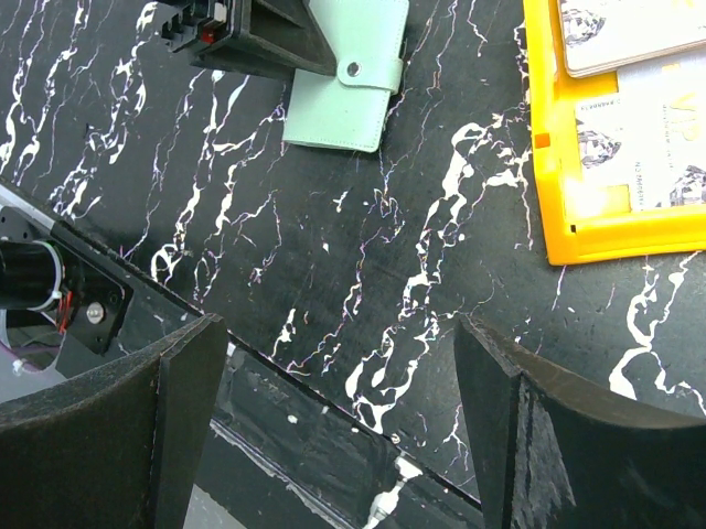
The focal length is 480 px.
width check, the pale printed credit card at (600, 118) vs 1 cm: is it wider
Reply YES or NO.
YES
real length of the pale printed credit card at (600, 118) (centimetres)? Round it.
Roughly 5 cm.
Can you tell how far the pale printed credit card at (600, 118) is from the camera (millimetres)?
It's roughly 278 mm from the lens.
